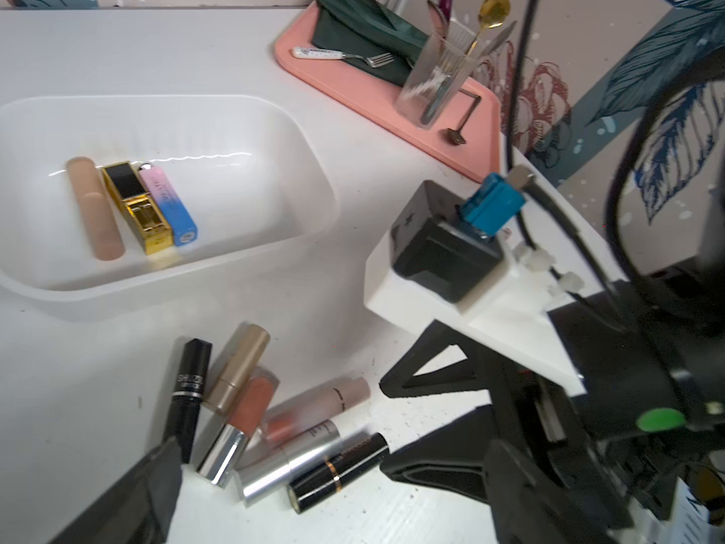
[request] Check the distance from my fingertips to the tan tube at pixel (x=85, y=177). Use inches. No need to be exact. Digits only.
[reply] 12
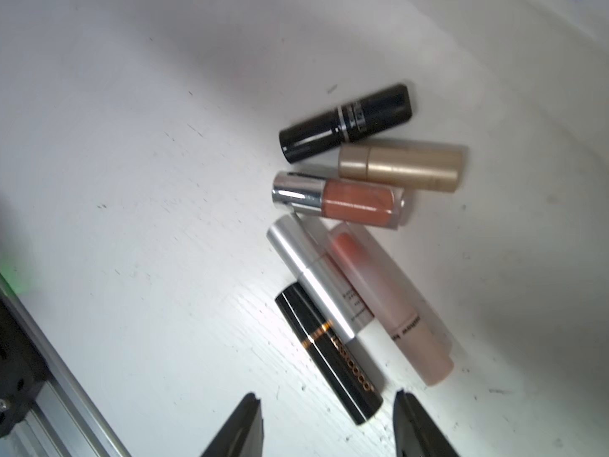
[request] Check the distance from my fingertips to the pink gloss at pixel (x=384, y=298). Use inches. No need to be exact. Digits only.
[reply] 3
